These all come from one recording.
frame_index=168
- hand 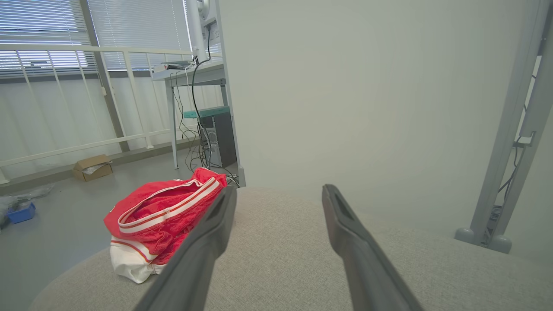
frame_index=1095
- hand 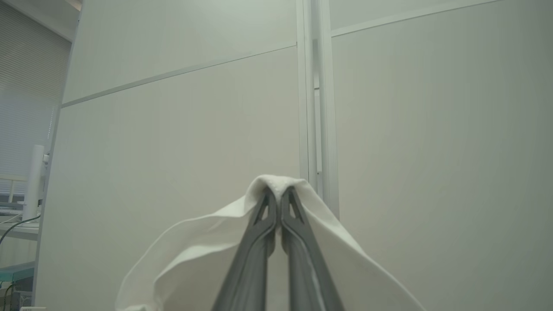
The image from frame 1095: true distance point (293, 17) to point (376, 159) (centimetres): 39
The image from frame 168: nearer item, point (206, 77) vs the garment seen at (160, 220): garment seen at (160, 220)
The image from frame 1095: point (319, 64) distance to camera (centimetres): 48
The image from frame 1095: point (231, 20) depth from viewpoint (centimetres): 57
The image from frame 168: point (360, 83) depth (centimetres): 61
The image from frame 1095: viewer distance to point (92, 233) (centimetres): 59
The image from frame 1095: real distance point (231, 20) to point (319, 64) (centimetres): 28
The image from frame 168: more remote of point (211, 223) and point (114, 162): point (114, 162)
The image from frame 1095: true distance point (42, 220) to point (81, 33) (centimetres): 67
